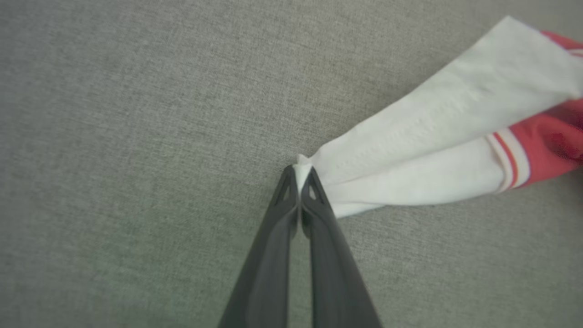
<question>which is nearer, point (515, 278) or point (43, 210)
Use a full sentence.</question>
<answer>In this photo, of point (515, 278) and point (43, 210), the one closer to the camera is point (43, 210).</answer>
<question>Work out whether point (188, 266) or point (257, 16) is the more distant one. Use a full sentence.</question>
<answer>In this photo, of point (188, 266) and point (257, 16), the more distant one is point (257, 16).</answer>
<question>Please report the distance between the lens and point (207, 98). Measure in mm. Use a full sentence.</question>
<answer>Looking through the camera, point (207, 98) is about 108 mm away.</answer>
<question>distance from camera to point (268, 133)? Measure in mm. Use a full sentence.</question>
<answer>From where the picture was taken, point (268, 133) is about 110 mm away.</answer>
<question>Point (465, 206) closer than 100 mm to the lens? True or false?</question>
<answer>False.</answer>
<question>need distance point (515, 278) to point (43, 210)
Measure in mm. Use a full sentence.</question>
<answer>The estimated distance from point (43, 210) to point (515, 278) is 243 mm.</answer>
